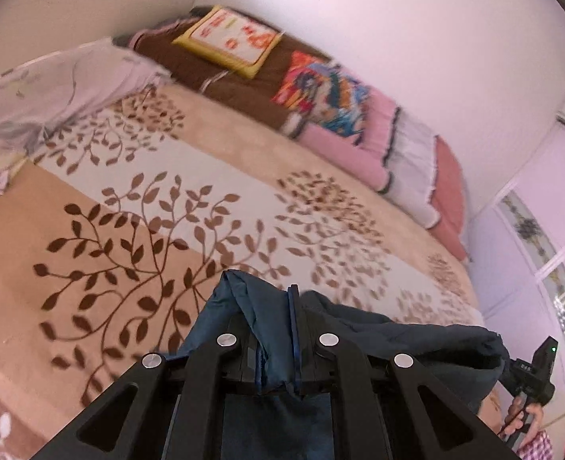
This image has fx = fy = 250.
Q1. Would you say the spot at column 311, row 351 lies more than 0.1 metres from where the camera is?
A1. No.

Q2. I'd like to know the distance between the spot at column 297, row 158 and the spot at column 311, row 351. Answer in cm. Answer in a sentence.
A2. A string stretched from the spot at column 297, row 158 to the spot at column 311, row 351 would measure 63.4 centimetres.

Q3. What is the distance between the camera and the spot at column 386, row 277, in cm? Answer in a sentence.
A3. From the lens, the spot at column 386, row 277 is about 52.2 centimetres away.

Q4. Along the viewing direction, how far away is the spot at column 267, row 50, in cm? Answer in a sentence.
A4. Relative to the camera, the spot at column 267, row 50 sits at a depth of 74.5 centimetres.

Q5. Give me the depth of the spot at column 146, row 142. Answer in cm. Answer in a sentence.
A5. The depth of the spot at column 146, row 142 is 39.0 centimetres.

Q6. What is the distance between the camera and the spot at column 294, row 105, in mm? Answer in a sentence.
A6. From the viewpoint of this photo, the spot at column 294, row 105 is 737 millimetres away.

